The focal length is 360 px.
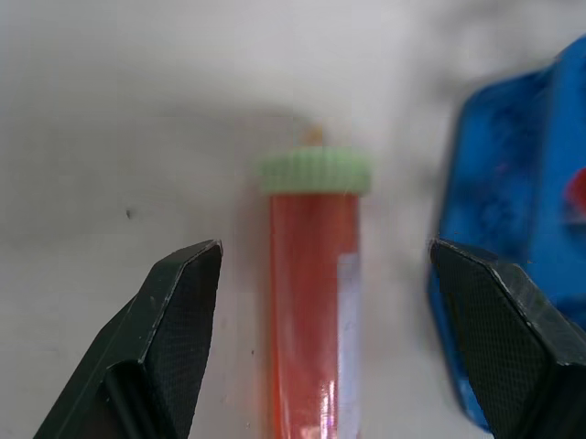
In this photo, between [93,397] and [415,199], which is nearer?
[93,397]

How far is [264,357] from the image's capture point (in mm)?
125

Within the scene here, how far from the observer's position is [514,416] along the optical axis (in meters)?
0.065

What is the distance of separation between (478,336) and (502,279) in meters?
0.014

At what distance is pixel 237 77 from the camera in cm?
12.3

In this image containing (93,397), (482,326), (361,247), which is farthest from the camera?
(361,247)

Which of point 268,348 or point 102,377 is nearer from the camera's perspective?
point 102,377

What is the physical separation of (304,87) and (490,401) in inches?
4.24

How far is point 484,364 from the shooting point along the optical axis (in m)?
0.073

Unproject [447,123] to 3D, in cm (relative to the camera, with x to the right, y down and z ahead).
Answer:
(6.1, -3.9, 14.4)

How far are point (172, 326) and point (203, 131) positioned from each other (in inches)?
2.88

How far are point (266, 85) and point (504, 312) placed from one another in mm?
100

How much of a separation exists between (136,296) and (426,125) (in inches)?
4.77

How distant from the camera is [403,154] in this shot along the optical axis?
0.455 ft

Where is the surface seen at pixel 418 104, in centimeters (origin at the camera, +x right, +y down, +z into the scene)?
(4.9, -4.5, 14.0)

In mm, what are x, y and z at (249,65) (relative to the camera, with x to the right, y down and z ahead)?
(-15, -54, 124)

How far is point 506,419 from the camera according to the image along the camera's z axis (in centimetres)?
6.7

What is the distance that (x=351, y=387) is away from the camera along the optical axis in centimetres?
11.8

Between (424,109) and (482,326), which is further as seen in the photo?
(424,109)

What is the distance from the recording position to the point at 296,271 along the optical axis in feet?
0.359

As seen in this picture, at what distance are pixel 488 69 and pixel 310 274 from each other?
0.115m

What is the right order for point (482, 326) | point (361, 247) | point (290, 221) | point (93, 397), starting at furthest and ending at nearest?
point (361, 247), point (290, 221), point (482, 326), point (93, 397)

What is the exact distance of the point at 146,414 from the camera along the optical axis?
0.061 m
